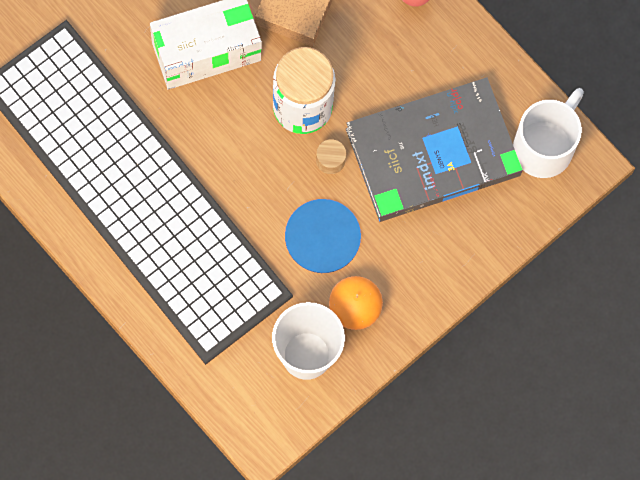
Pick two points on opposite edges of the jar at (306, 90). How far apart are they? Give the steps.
Actual size ~ 6.9 cm
Opposite edges: (273, 90), (333, 90)
Apparent size = 333 - 273 = 60 px
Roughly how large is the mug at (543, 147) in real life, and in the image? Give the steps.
Actual size ~ 9.8 cm
Opposite edges: (534, 176), (559, 101)
Apparent size = sqrt((559 - 534)**2 + (176 - 101)**2) = 79 px
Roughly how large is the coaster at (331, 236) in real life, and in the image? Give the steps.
Actual size ~ 8.8 cm
Opposite edges: (285, 236), (360, 236)
Apparent size = 360 - 285 = 75 px
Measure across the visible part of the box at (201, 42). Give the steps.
Actual size ~ 12.1 cm
Opposite edges: (157, 56), (255, 26)
Apparent size = sqrt((255 - 157)**2 + (56 - 26)**2) = 102 px
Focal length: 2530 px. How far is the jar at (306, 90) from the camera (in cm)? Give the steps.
Depth = focal length * actual size / apparent size = 2530 * 6.9 / 60 = 290.9 cm
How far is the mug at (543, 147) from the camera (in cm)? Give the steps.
Depth = focal length * actual size / apparent size = 2530 * 9.8 / 79 = 313.8 cm
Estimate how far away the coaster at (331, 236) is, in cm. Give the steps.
Depth = focal length * actual size / apparent size = 2530 * 8.8 / 75 = 296.9 cm
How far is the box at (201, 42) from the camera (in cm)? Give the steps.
Depth = focal length * actual size / apparent size = 2530 * 12.1 / 102 = 300.1 cm
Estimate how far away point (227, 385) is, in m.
2.930
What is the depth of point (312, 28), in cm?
301.3
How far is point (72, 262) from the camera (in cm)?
296.3
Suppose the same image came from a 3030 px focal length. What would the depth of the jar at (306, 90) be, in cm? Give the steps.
Depth = focal length * actual size / apparent size = 3030 * 6.9 / 60 = 348.4 cm
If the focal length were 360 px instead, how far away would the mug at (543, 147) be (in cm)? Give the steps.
Depth = focal length * actual size / apparent size = 360 * 9.8 / 79 = 44.7 cm
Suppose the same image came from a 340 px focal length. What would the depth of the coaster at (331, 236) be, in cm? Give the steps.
Depth = focal length * actual size / apparent size = 340 * 8.8 / 75 = 39.9 cm
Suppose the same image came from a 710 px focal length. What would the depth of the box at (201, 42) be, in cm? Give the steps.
Depth = focal length * actual size / apparent size = 710 * 12.1 / 102 = 84.2 cm
